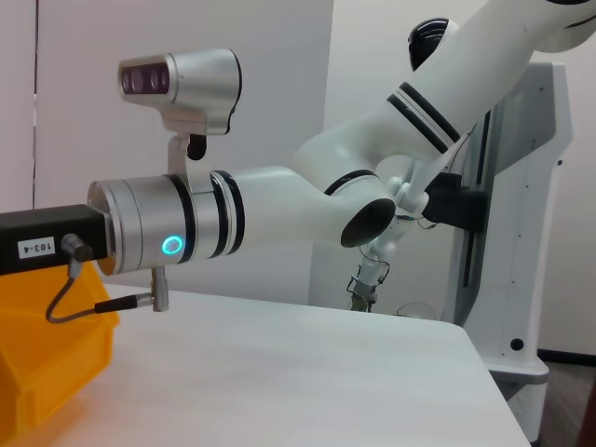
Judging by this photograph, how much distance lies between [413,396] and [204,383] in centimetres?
18.7

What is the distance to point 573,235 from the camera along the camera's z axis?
8.636ft

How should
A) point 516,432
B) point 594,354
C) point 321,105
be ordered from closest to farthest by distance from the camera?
point 516,432, point 321,105, point 594,354

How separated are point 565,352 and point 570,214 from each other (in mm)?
699

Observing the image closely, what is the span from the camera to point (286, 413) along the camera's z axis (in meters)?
0.459

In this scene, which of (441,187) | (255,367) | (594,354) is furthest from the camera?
(594,354)

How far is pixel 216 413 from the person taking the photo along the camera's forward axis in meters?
0.450

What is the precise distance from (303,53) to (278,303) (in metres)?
0.346

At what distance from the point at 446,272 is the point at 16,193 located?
1911mm

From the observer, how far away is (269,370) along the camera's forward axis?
540 millimetres

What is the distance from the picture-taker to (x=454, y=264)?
205.2 cm

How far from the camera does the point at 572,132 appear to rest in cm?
179.1

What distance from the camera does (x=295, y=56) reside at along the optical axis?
29.98 inches

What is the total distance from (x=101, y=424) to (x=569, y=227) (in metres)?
2.622

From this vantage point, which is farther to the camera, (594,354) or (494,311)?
(594,354)

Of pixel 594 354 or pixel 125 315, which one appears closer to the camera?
pixel 125 315

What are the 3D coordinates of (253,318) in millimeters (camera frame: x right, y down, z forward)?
(-46, 112, 690)

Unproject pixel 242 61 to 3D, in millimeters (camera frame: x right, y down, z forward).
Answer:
(-66, -222, 768)

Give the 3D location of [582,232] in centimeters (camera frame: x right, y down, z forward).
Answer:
(132.9, 2.9, 262.3)

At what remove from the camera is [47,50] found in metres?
0.778

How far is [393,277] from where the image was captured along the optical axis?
2423 millimetres

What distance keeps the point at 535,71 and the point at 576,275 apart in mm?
1262

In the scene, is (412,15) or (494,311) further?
(412,15)
